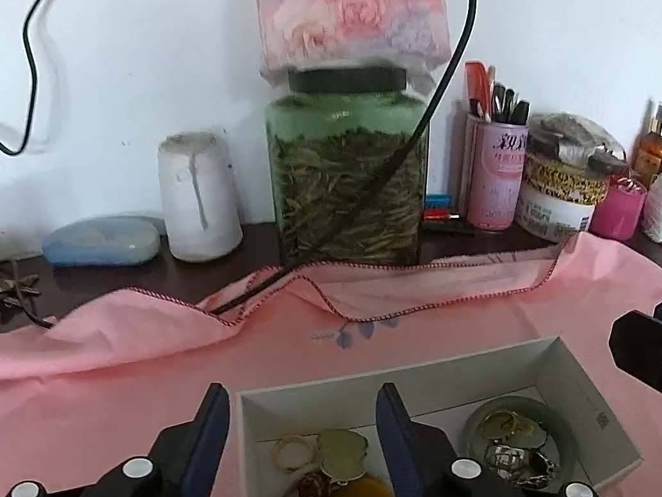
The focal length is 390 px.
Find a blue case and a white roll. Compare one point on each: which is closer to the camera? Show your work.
Blue case: at (101, 242), depth ≈ 38.0 cm
White roll: at (197, 205), depth ≈ 33.5 cm
Comparison: 33.5 < 38.0
Closer: white roll
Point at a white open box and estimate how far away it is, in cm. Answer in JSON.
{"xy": [616, 435], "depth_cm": 14.3}
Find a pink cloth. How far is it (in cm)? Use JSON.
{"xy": [79, 410], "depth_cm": 22.7}
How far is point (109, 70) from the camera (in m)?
0.31
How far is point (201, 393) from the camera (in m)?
0.24
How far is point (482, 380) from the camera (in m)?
0.20
